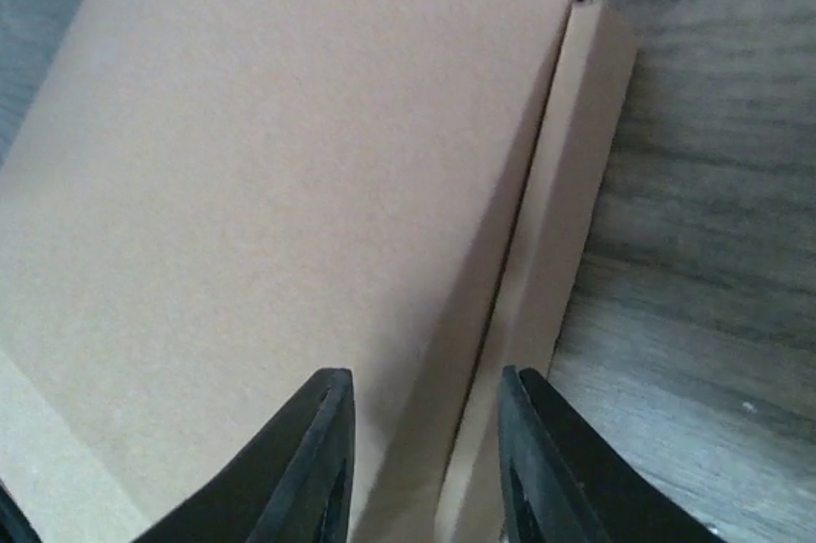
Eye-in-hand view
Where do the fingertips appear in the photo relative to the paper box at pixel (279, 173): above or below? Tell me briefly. In the photo, the fingertips are below the paper box at pixel (279, 173).
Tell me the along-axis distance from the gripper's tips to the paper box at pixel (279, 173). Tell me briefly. That'd be 5.1 centimeters.
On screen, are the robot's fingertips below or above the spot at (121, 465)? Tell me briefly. In the picture, the robot's fingertips are above the spot at (121, 465).
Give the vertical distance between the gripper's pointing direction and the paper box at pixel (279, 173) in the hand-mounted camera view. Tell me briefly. Shift 2.0 centimeters up to line up.
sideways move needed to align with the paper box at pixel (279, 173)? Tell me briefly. 3.4 centimeters to the left, more or less.
